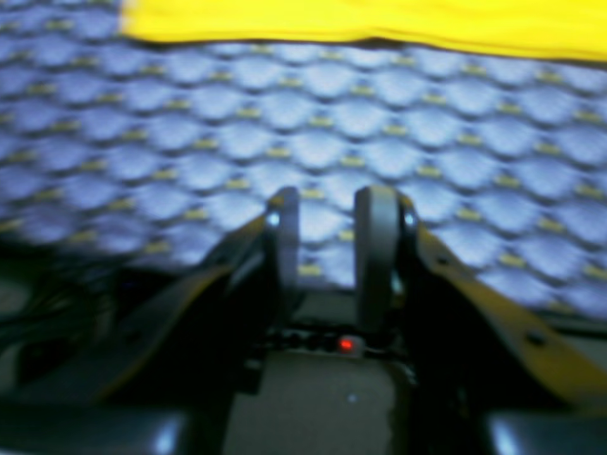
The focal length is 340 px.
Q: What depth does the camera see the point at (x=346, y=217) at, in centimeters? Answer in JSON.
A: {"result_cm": 17.0}
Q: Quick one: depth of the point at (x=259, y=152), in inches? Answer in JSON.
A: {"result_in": 7.2}
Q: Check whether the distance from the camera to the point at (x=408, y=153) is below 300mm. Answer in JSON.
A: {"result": true}
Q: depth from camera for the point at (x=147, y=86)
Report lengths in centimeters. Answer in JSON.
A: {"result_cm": 19.5}
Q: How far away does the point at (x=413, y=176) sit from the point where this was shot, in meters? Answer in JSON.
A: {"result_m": 0.170}
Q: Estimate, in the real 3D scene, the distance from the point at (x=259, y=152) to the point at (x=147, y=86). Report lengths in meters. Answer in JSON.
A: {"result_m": 0.074}
